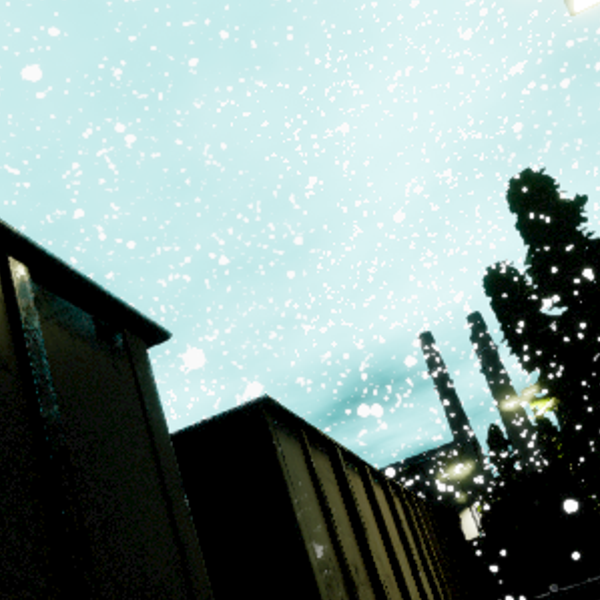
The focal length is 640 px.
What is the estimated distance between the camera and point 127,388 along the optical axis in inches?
88.1

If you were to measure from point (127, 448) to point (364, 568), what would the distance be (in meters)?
2.98

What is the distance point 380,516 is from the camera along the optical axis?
18.6ft

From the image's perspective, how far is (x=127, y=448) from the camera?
2040mm

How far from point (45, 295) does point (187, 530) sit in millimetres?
884

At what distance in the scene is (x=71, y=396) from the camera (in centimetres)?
188

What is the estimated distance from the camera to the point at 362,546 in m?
4.52

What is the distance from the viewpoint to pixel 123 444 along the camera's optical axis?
2028mm

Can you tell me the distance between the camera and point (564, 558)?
1930 cm

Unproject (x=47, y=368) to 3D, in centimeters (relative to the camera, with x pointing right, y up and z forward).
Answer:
(-68, -20, 177)

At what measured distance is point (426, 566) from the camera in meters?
7.45

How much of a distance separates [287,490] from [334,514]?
99 cm

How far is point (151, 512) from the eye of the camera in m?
1.99

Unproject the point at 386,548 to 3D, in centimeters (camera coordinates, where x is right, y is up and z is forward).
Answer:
(79, -230, 554)

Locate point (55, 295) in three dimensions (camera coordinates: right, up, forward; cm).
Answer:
(-76, -1, 208)

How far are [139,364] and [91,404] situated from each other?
43cm
